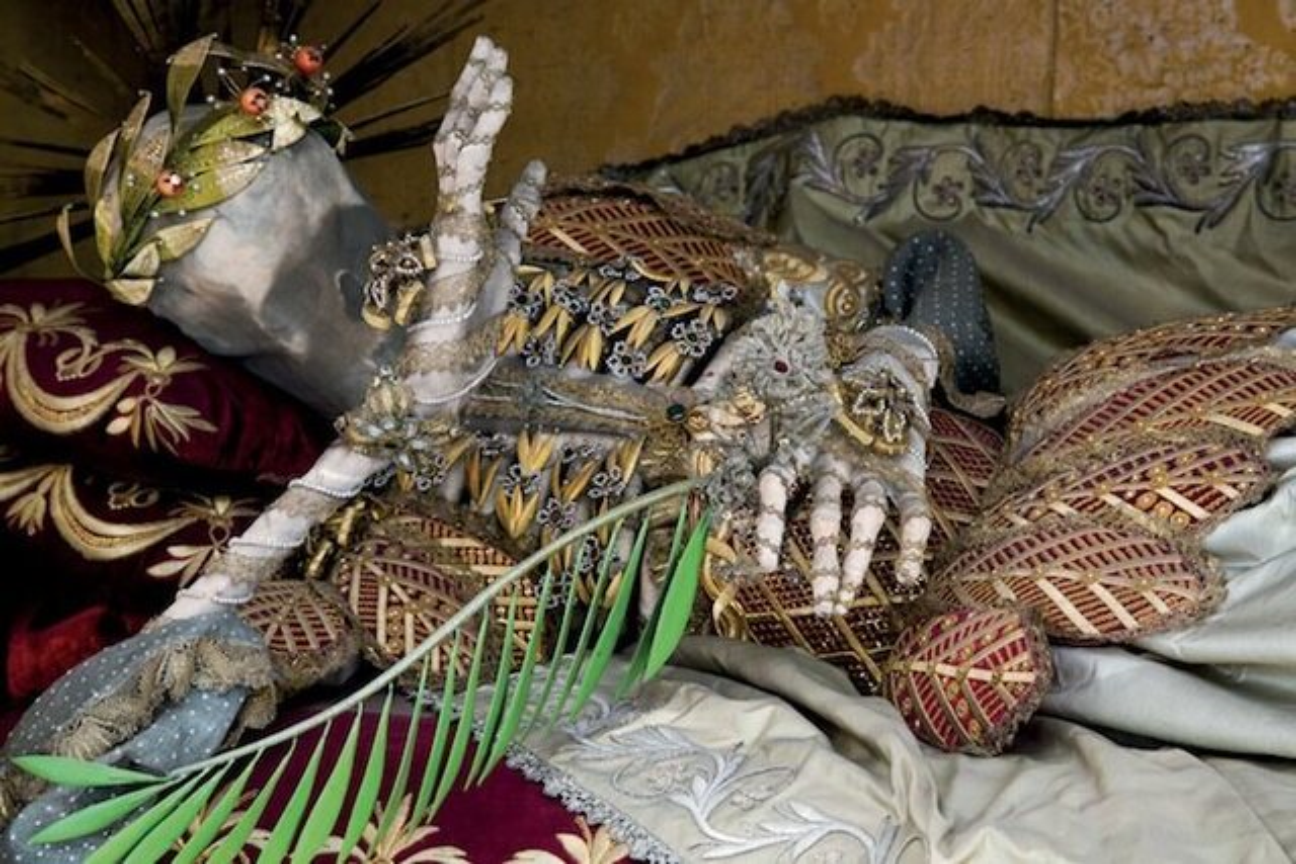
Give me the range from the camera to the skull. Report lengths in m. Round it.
Around 1.5m
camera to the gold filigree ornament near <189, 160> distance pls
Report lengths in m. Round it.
Around 1.4m
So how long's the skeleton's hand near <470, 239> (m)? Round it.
Around 0.2m
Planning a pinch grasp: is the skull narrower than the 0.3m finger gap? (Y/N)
Y
